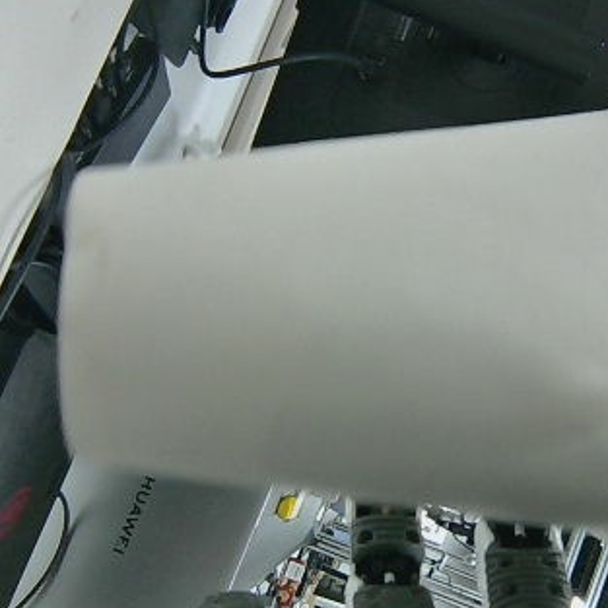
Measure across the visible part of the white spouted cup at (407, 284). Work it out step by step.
Physical span ~ 8.1 cm
Opposite edges: (386, 501), (423, 132)
Span in pixels = sqrt((423 - 386)**2 + (501 - 132)**2) = 371 px
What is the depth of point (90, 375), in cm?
19.1
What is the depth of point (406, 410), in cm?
18.1
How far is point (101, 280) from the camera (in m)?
0.19
